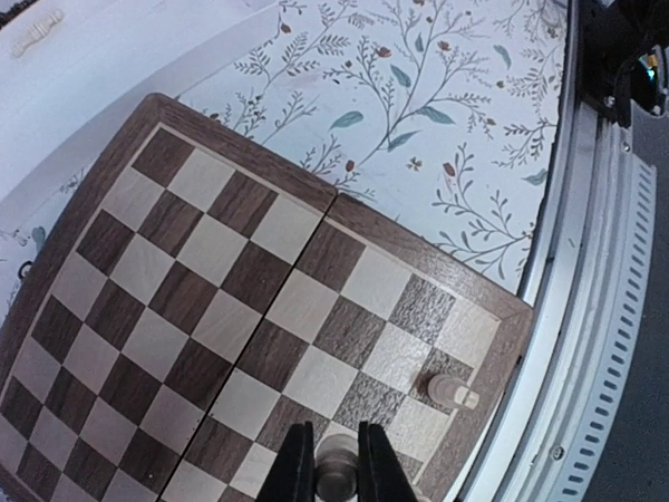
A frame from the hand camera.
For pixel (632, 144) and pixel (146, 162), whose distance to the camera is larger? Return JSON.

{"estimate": "pixel (632, 144)"}

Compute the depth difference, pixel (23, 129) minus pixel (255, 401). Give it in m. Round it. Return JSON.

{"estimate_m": 0.04}

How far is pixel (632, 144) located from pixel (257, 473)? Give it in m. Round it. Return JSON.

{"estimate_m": 0.42}

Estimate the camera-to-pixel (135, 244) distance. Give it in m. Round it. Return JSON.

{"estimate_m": 0.19}

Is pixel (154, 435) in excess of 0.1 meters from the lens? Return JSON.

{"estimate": true}

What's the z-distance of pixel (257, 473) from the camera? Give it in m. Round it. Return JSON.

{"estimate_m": 0.18}

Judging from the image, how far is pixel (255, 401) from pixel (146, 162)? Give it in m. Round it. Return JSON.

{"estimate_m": 0.15}

